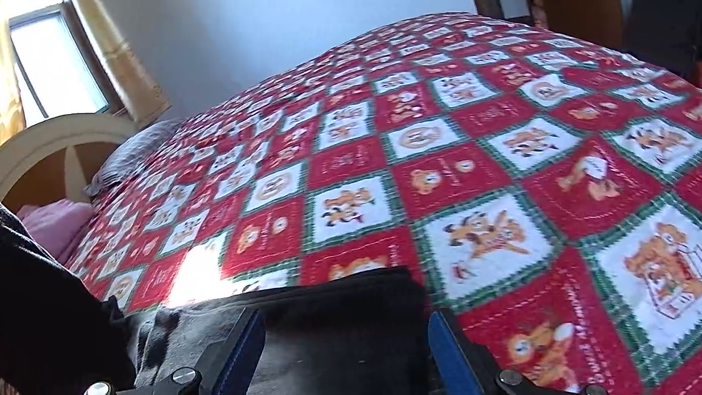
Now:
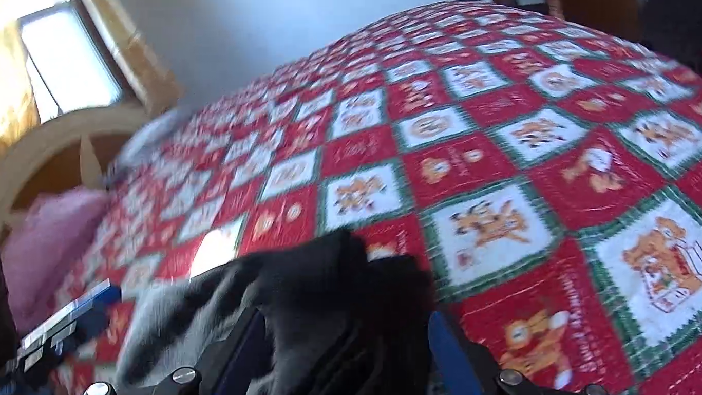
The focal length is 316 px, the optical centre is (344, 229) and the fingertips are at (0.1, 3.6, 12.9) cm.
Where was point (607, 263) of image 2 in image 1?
[609, 271]
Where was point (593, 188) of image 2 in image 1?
[591, 196]
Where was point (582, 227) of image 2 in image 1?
[581, 236]
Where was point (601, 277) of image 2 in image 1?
[604, 286]
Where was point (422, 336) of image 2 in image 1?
[420, 348]
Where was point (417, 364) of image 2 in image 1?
[416, 381]
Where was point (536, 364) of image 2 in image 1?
[542, 378]
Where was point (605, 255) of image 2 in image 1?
[607, 263]
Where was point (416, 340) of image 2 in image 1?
[414, 355]
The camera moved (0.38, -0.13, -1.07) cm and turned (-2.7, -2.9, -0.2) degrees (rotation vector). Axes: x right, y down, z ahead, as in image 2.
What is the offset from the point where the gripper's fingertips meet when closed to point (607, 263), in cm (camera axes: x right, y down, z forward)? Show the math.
In image 1: (609, 271)
Lens distortion: too large to triangulate
Estimated depth ≈ 12.8 cm
Right of the camera ≈ 14.4 cm
Down from the camera ≈ 1.9 cm
Offset = (right, down, depth) − fingertips = (14.4, 1.9, 12.8) − (0.1, 3.6, 12.9) = (14.3, -1.7, -0.1) cm
Would the fingertips close on that exact spot? no
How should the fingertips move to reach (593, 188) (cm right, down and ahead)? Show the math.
In image 1: (591, 196)
Lens distortion: noticeable, but triangulation still works here
Without the rotation = (591, 196) rotated by (2.7, 2.9, 0.2) degrees = (620, 180)
Disparity in x = 620 − 593 = 27 px
Pixels from centre = 620 − 344 = 276 px
Depth = (focal length × move right − pixels from centre × move ahead) / disparity = (316 × 0.38 − 276 × (-1.07)) / 27 = (120.08 − (-295.32)) / 27 = 415.4 / 27 = 15.4 cm
Right of the camera ≈ 15.9 cm
Down from the camera ≈ -2.6 cm
Offset = (right, down, depth) − fingertips = (15.9, -2.6, 15.4) − (0.1, 3.6, 12.9) = (15.8, -6.2, 2.5) cm
Would the fingertips close on that exact spot? no
